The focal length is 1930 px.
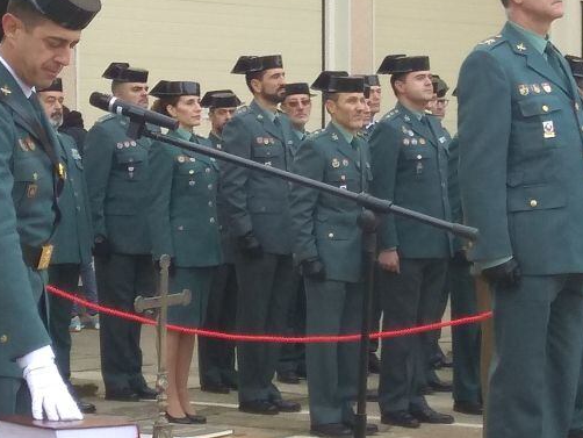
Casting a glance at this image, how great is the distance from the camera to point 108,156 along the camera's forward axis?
41.8 ft

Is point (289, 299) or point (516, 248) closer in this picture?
point (516, 248)

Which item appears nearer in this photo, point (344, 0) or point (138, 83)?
point (138, 83)

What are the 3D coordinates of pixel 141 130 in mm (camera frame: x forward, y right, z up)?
(5018, -391, 230)

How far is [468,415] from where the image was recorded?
1239 cm

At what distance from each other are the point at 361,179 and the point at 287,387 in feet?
8.87

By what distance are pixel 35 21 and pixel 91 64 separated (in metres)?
10.7

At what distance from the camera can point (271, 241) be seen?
40.7ft

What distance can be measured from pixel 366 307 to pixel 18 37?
117cm

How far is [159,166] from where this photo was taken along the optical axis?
1219 centimetres

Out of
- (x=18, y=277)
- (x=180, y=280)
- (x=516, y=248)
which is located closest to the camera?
(x=18, y=277)

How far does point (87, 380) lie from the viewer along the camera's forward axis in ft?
43.5

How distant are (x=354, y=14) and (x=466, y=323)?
6801 mm

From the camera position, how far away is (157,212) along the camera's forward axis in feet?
39.5

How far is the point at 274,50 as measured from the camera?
17.9 m

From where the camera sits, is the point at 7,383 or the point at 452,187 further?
the point at 452,187

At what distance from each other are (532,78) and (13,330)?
2791mm

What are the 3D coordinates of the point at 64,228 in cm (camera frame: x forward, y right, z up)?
(1122, -132, -5)

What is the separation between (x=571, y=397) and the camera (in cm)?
705

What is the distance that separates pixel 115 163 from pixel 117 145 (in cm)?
12

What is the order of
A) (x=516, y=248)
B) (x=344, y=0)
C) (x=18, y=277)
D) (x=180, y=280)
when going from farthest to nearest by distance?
1. (x=344, y=0)
2. (x=180, y=280)
3. (x=516, y=248)
4. (x=18, y=277)

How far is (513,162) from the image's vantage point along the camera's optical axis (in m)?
6.96

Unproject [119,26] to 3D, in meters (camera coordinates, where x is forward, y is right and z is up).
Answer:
(15.97, -1.43, 1.60)
